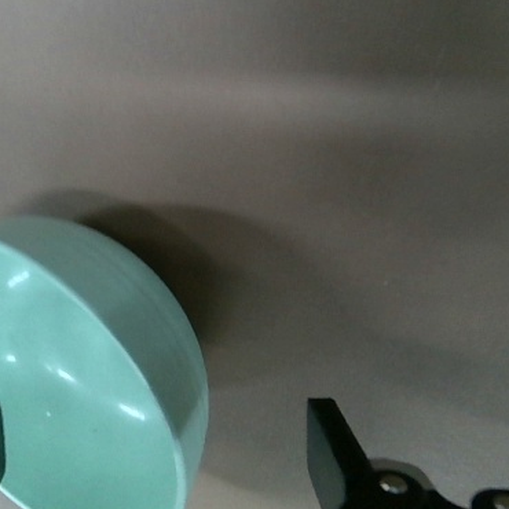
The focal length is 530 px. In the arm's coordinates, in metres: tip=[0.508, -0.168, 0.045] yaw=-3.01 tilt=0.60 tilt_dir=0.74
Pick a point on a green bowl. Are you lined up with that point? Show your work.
Green bowl: at (51, 380)
Spot straight below the gripper: (223, 325)
Offset right in the picture ≈ -0.082 m
Offset up in the picture ≈ -0.053 m
Picture right, in the arm's axes = (cos(yaw), sin(yaw)) = (cos(-3.01), sin(-3.01)) = (-0.991, -0.131)
Picture up, in the arm's axes = (-sin(yaw), cos(yaw)) = (0.131, -0.991)
Move = offset right · picture right + offset up · picture up = -0.082 · (-0.991, -0.131) + (-0.053) · (0.131, -0.991) = (0.074, 0.063) m
Target = tip + move = (0.508, -0.168) + (0.074, 0.063) = (0.582, -0.105) m
Distance to move = √(0.074² + 0.063²) = 0.097 m
Lined up (within 0.02 m)? 0.097 ≥ 0.02, so no
